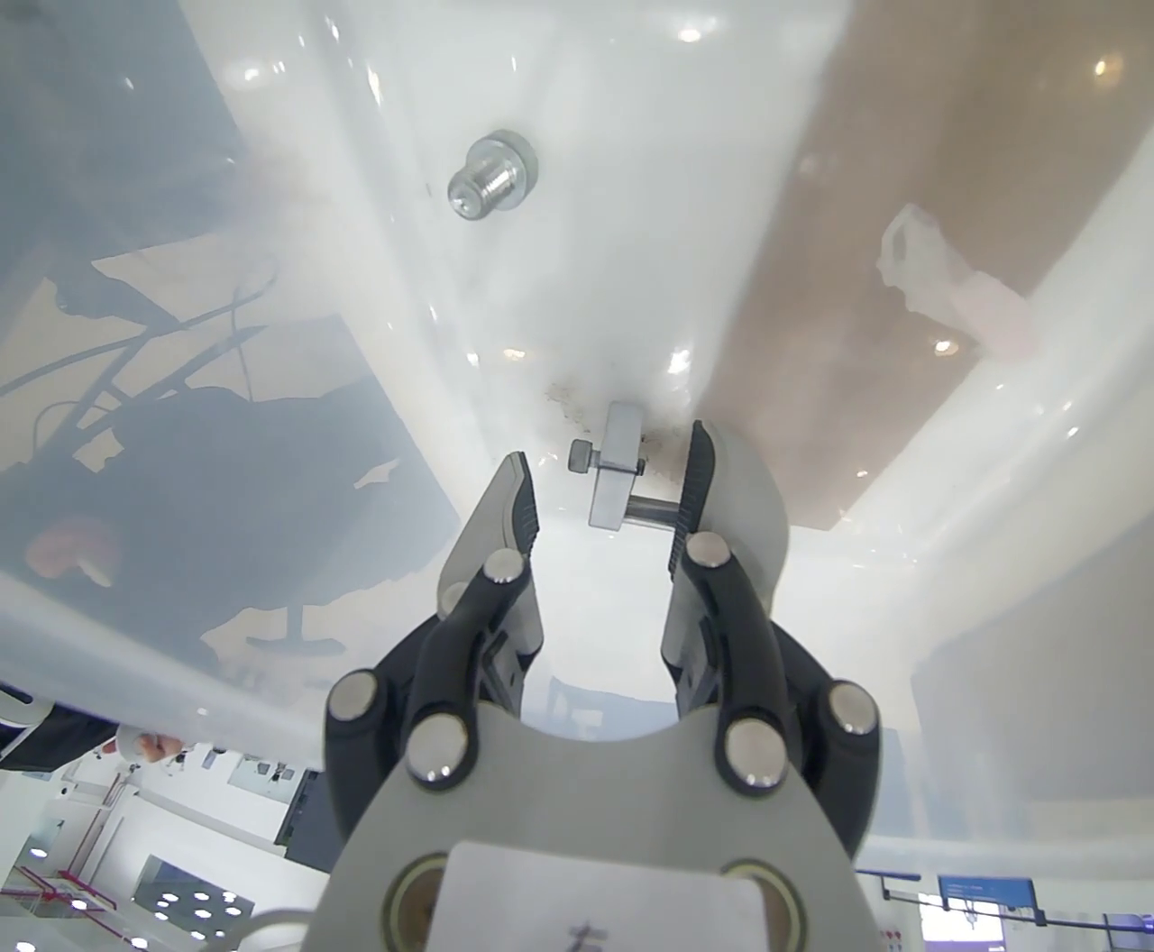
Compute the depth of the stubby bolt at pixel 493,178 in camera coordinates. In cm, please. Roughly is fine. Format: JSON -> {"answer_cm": 8}
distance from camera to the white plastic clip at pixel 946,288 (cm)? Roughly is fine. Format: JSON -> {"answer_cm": 9}
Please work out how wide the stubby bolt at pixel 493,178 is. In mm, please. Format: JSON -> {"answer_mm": 13}
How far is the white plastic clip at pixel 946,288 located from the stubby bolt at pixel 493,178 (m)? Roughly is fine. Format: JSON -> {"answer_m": 0.10}
